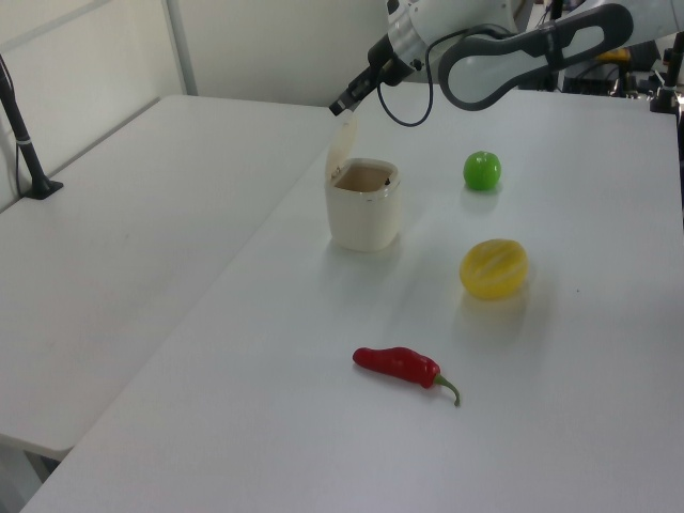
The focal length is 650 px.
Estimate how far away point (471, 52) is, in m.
0.896
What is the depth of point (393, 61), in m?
1.045
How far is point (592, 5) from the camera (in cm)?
83.9
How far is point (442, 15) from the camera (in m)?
0.953
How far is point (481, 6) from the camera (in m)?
0.934
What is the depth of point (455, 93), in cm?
92.5
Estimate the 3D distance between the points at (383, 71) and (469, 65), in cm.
19.0
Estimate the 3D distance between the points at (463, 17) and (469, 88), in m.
0.118
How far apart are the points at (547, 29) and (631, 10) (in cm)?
10.2
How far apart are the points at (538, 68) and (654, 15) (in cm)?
15.3
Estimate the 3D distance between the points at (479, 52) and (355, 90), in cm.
24.1
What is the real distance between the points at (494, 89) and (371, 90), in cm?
25.4
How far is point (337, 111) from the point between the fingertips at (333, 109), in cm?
1.9
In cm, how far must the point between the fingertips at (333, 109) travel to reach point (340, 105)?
2.9
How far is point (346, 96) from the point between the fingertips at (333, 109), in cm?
8.5
